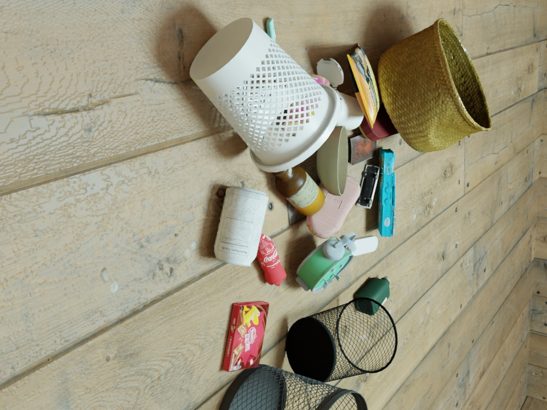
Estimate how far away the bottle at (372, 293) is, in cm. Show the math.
Edges: (371, 277), (371, 315)
Actual size ≈ 10.3 cm
Size in pixels = 315 - 277 = 38 px
Focal length ≈ 520 px
Depth = focal length × actual size / size in pixels = 520 × 10.3 / 38 = 140.9 cm
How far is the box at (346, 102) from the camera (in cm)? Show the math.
Edges: (327, 60), (353, 129)
Actual size ≈ 16.3 cm
Size in pixels = √((353 - 327)² + (129 - 60)²) = 74 px
Depth = focal length × actual size / size in pixels = 520 × 16.3 / 74 = 114.5 cm
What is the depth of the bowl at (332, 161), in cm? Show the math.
Edges: (337, 126), (334, 195)
Actual size ≈ 14.9 cm
Size in pixels = √((337 - 334)² + (195 - 126)²) = 69 px
Depth = focal length × actual size / size in pixels = 520 × 14.9 / 69 = 112.3 cm
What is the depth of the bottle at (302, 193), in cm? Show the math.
Edges: (281, 171), (318, 211)
Actual size ≈ 11.2 cm
Size in pixels = √((318 - 281)² + (211 - 171)²) = 54 px
Depth = focal length × actual size / size in pixels = 520 × 11.2 / 54 = 107.9 cm
